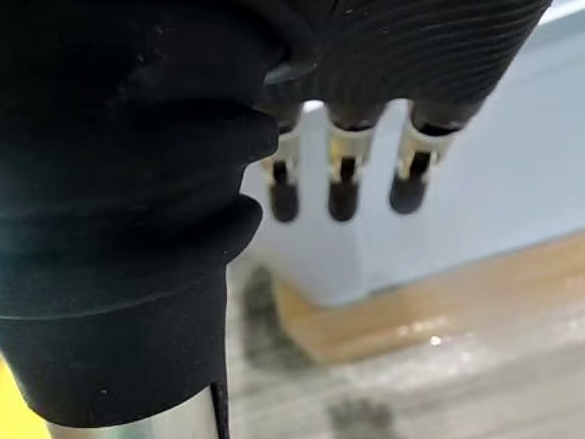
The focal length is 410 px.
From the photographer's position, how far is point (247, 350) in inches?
25.09

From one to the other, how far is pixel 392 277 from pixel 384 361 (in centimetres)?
20.6

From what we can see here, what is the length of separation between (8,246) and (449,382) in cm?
57.4

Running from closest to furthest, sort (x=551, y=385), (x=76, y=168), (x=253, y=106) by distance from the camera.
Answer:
1. (x=76, y=168)
2. (x=253, y=106)
3. (x=551, y=385)

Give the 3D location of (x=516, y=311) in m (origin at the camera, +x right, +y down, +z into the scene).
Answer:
(0.297, 0.122, 0.535)

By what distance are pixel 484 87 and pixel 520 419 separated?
521mm

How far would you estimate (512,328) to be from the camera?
1.741 ft

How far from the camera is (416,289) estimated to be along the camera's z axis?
45.2 cm

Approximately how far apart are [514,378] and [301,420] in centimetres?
28.7

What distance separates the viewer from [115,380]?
0.191 feet

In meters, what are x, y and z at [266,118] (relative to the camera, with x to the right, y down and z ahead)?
(-0.004, -0.016, 0.069)

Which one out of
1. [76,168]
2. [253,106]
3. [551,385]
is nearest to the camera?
[76,168]

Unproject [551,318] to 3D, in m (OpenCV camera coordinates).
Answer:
(0.337, 0.129, 0.523)

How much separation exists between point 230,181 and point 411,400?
55.3 centimetres

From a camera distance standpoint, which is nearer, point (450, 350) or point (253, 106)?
point (253, 106)

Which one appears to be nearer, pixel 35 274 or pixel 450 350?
pixel 35 274

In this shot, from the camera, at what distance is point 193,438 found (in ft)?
0.22

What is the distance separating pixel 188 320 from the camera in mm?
61

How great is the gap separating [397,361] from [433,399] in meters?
0.07

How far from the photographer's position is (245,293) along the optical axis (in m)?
0.69

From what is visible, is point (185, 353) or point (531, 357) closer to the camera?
point (185, 353)

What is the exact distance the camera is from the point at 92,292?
0.162 ft

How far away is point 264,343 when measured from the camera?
63.4 centimetres
